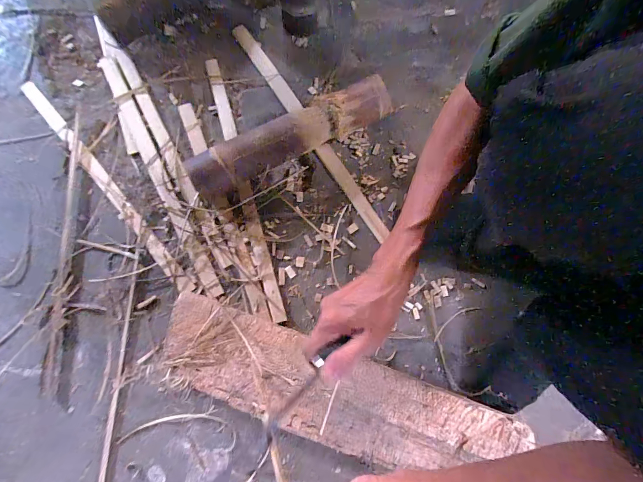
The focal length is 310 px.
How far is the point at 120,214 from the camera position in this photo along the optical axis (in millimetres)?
522

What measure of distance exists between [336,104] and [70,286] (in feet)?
1.65

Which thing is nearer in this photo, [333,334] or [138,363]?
[333,334]

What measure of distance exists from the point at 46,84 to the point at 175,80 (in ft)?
0.79

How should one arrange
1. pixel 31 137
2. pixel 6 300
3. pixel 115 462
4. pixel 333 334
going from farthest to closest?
pixel 31 137
pixel 6 300
pixel 115 462
pixel 333 334

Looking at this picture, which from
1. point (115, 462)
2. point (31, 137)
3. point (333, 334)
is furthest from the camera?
point (31, 137)

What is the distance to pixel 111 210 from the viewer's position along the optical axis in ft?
1.72

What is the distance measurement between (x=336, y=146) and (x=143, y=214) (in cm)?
34.7

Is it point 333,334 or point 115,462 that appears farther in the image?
point 115,462

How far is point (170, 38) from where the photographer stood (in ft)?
1.89

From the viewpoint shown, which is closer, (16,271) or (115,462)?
(115,462)

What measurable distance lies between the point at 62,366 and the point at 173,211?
0.28 metres

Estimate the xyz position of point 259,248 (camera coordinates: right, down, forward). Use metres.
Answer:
(-0.101, 0.012, 0.510)

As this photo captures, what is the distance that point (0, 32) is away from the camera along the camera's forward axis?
0.59 m

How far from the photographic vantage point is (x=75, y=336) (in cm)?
48.1

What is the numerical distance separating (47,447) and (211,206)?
1.365 ft

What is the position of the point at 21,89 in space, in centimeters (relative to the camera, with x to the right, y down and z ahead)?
(-53.9, -27.3, 56.5)

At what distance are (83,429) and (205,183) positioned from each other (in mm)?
397

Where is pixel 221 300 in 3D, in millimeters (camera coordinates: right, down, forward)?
(-157, 94, 495)

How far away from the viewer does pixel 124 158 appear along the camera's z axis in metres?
0.55

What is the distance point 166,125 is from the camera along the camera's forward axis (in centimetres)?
56.2

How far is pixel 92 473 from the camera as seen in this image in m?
0.44

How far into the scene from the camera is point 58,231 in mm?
511
